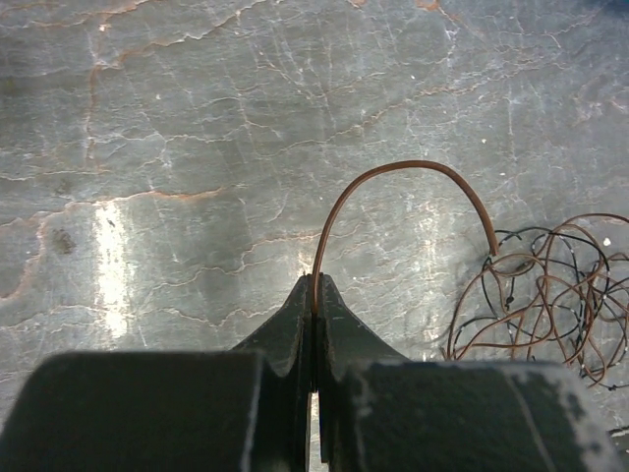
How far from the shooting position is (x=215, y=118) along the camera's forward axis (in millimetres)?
192

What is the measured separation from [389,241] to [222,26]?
0.145 metres

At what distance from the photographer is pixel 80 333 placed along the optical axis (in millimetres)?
177

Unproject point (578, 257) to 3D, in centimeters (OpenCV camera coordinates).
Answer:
(18.8, 1.5, 27.9)

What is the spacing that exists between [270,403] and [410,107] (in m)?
0.215

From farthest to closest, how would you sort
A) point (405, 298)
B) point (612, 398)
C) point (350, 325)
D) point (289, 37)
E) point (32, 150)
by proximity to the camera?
point (612, 398)
point (405, 298)
point (289, 37)
point (32, 150)
point (350, 325)

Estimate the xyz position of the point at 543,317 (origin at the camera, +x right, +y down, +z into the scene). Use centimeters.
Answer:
(15.8, 5.7, 27.1)

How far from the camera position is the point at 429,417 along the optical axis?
0.031 m

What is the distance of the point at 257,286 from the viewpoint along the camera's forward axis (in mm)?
203

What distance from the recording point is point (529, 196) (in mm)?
260

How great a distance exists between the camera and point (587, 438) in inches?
1.17

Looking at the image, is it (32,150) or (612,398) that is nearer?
(32,150)

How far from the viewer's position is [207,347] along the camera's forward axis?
19.7 centimetres

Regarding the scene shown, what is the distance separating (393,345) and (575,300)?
15.2 centimetres

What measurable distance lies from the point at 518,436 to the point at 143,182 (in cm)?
18.7

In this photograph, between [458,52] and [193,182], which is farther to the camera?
[458,52]

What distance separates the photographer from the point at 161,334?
0.621ft

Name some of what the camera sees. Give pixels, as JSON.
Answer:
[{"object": "thin brown wire", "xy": [393, 167]}]
